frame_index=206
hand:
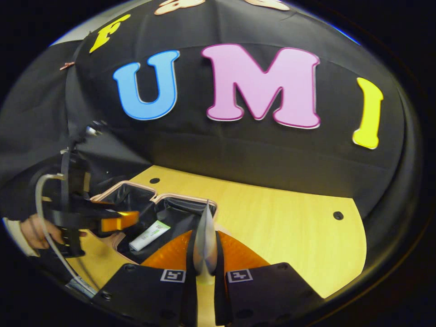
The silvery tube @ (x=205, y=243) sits 9 cm from the camera.
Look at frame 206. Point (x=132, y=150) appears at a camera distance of 74 cm.
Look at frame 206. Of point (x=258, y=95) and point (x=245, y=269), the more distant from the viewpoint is point (x=258, y=95).
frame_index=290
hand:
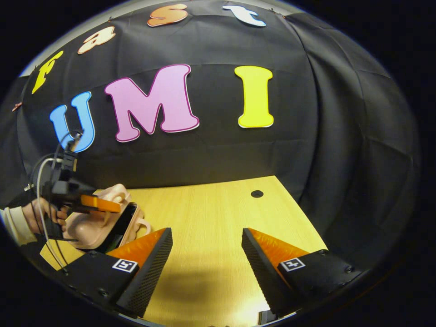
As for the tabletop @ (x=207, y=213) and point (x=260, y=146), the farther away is point (x=260, y=146).
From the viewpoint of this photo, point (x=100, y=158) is 55 cm away.
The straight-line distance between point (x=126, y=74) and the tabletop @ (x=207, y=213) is 73 cm.
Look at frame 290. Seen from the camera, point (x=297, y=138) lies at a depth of 66 cm.
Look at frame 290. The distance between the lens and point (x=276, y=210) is 51 cm.
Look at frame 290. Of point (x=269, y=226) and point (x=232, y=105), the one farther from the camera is point (x=232, y=105).
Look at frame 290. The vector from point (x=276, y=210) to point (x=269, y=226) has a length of 10 cm.
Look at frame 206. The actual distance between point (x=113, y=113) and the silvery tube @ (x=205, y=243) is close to 83 cm.
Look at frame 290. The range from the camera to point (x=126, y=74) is 40 cm.
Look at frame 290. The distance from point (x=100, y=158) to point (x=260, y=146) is 79 cm.
